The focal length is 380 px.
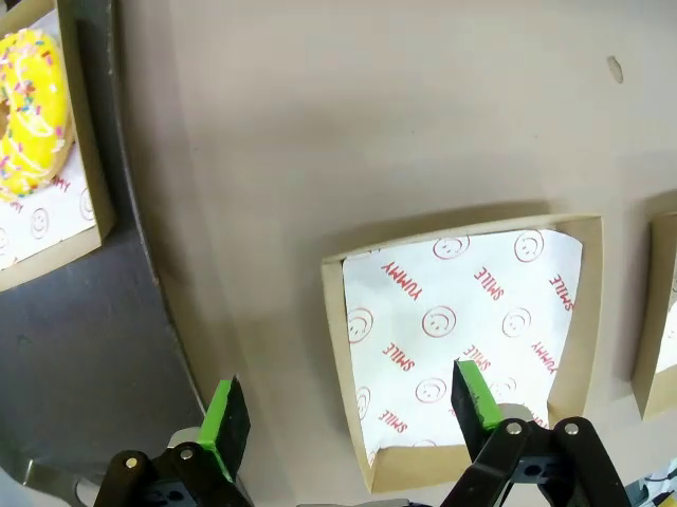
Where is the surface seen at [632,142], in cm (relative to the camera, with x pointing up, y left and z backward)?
(6.7, -16.8, -16.5)

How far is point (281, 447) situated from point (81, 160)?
0.200 m

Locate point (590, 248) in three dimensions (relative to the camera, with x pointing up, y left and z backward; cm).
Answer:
(0.5, -12.7, -16.3)

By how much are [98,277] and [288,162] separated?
0.418 ft

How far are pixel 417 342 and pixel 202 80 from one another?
175mm

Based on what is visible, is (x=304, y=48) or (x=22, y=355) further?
(x=22, y=355)

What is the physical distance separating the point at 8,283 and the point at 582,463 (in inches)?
10.39

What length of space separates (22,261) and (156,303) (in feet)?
0.315

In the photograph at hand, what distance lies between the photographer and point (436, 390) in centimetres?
20.8

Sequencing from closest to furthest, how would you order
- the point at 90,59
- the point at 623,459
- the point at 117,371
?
the point at 90,59
the point at 117,371
the point at 623,459

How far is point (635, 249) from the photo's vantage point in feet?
0.598

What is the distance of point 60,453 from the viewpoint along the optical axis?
0.237 m

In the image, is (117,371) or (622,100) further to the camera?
(117,371)

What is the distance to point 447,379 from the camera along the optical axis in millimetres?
206

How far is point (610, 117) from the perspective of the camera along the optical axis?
0.533ft

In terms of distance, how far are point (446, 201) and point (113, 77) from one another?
167mm

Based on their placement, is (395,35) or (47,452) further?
(47,452)

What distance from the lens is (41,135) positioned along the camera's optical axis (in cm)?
13.4

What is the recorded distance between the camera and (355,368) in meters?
0.203

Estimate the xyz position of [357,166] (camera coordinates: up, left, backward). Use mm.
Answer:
(43, -9, -176)

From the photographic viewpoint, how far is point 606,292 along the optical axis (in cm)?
19.0

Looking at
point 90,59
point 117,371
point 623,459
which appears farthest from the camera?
point 623,459

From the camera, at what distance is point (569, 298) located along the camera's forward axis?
0.611 ft
